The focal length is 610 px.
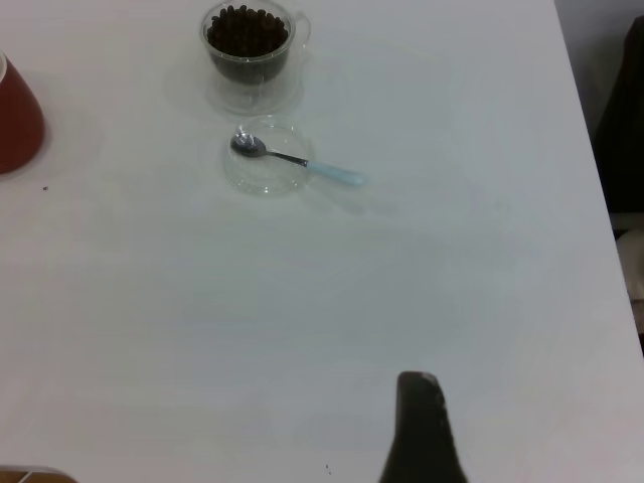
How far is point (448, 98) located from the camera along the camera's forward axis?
0.624 m

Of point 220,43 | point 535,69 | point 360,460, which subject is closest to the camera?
point 360,460

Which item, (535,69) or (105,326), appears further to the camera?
(535,69)

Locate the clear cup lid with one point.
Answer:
(263,166)

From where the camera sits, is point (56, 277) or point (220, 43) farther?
point (220, 43)

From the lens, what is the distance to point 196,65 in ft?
2.086

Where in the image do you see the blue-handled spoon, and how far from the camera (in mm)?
(302,162), 576 mm

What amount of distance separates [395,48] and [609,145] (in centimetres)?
51.1

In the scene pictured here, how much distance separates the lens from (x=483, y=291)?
515mm

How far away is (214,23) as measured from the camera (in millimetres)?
571

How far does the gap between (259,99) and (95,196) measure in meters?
0.186

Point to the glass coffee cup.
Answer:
[247, 46]

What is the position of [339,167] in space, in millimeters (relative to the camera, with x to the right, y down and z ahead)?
(22, -75, 576)

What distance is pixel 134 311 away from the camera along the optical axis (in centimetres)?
49.5

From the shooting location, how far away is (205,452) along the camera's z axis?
442 millimetres

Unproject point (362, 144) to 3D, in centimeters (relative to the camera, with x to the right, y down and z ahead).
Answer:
(4.5, -10.0, 59.1)

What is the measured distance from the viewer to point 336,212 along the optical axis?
55.0cm

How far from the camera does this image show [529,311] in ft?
1.661

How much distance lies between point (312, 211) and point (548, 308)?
21.6 cm

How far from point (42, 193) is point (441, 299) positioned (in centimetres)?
36.1
